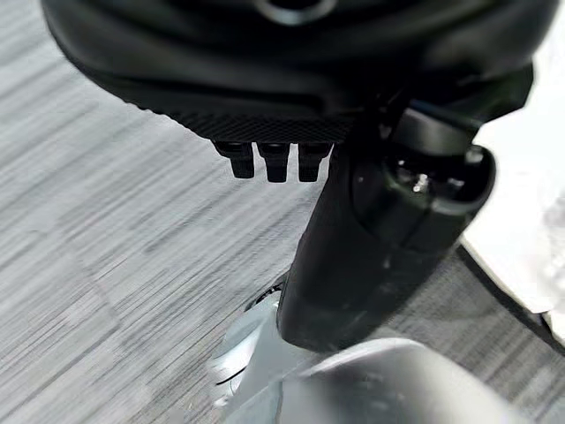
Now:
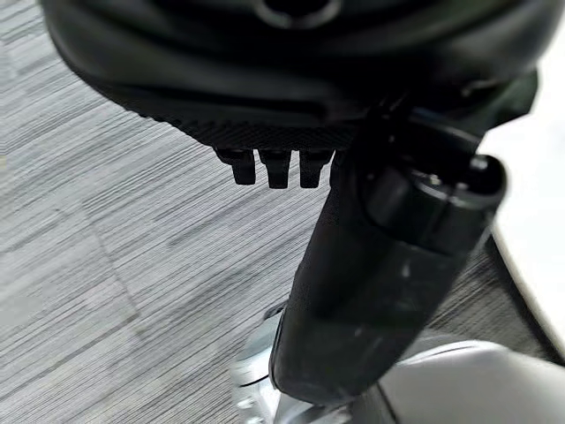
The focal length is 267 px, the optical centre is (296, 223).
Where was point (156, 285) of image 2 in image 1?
[136, 293]
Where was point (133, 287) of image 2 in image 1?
[113, 298]
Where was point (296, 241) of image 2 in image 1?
[271, 233]
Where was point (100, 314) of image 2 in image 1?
[82, 328]
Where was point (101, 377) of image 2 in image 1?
[88, 391]
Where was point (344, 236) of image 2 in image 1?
on the gripper
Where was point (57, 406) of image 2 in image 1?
out of view
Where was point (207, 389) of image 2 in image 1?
[196, 390]
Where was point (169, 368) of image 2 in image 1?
[155, 374]
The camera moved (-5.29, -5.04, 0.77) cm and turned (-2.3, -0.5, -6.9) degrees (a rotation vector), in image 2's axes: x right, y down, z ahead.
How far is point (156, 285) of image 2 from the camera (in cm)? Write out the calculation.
Match in image 1: (136, 293)
Lens distortion: small
Without the rotation = (136, 293) rotated by (2.3, 0.5, 6.9) degrees = (134, 262)
Disparity in y = 262 − 285 = -23 px
Pixels from centre = 262 − 223 = 39 px
Depth = (focal length × move down − pixels from centre × move ahead) / disparity = (267 × (-5.04) − 39 × 0.77) / (-23) = (-1345.68 − 30.03) / (-23) = -1375.71 / (-23) = 59.8 cm
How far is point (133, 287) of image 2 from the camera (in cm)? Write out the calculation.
Match in image 1: (113, 298)
Lens distortion: small
Without the rotation = (113, 298) rotated by (2.3, 0.5, 6.9) degrees = (111, 264)
Disparity in y = 264 − 287 = -23 px
Pixels from centre = 264 − 223 = 41 px
Depth = (focal length × move down − pixels from centre × move ahead) / disparity = (267 × (-5.04) − 41 × 0.77) / (-23) = (-1345.68 − 31.57) / (-23) = -1377.25 / (-23) = 59.9 cm
